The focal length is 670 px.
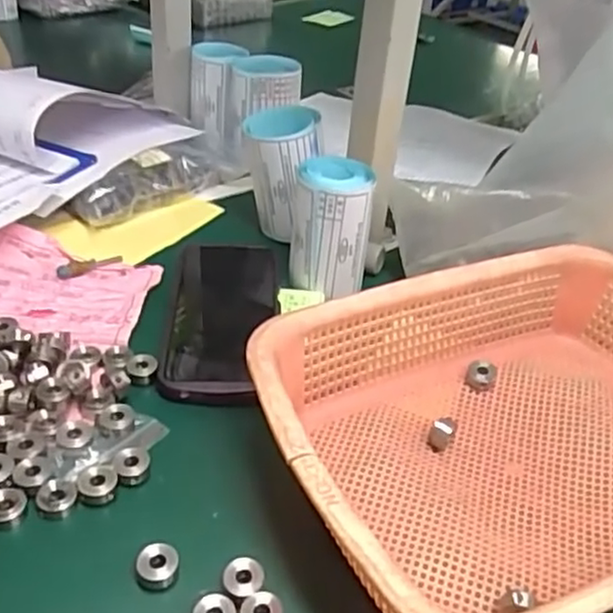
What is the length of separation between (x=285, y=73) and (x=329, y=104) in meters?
0.265

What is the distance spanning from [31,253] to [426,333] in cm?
31.3

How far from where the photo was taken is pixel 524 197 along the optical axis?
485 mm

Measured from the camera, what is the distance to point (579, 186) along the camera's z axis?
46.6cm

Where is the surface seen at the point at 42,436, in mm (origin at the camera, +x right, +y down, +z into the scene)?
(-149, 73, 391)

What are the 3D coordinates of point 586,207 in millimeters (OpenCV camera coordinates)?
(204, -72, 476)

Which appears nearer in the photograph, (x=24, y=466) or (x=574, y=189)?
(x=24, y=466)

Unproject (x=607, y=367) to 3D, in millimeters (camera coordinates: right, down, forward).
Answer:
(218, 44, 473)

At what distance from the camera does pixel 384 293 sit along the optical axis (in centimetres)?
42.2

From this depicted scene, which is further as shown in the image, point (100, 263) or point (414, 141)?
point (414, 141)

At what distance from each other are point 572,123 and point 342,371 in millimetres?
219

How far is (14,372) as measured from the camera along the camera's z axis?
1.380 ft

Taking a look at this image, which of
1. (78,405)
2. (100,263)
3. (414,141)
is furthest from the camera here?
(414,141)

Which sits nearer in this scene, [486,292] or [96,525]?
[96,525]

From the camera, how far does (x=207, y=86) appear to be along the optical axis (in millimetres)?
704

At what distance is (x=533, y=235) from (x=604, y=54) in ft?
0.446

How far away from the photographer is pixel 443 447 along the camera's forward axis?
41.5 cm

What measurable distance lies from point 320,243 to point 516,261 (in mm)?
143

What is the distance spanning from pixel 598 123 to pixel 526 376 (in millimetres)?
174

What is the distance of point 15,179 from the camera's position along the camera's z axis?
0.579 m

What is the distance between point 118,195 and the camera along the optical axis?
60.0 centimetres

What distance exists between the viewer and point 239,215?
645 mm

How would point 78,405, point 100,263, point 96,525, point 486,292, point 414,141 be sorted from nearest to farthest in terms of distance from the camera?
point 96,525
point 78,405
point 486,292
point 100,263
point 414,141
